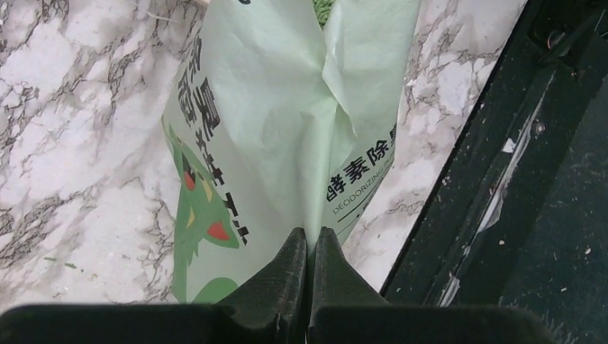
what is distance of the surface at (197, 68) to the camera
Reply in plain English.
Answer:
It's about 17.6 centimetres away.
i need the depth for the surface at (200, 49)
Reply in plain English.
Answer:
About 17.0 centimetres.
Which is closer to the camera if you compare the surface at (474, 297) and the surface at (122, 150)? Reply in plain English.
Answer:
The surface at (122, 150).
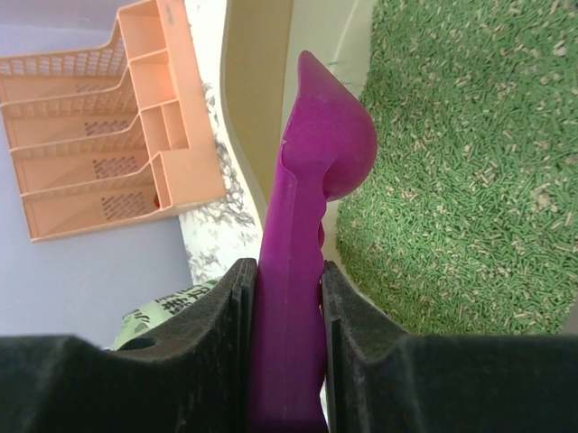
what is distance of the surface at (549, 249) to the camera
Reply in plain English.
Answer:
It's about 22.7 centimetres away.
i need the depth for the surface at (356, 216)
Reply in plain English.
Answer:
About 35.6 centimetres.
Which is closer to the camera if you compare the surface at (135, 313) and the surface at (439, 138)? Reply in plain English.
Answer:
The surface at (439, 138).
